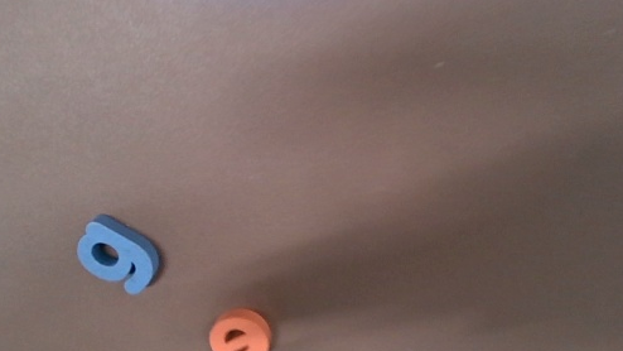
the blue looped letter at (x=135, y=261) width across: 1.3in
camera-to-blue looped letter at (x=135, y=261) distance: 7.9in
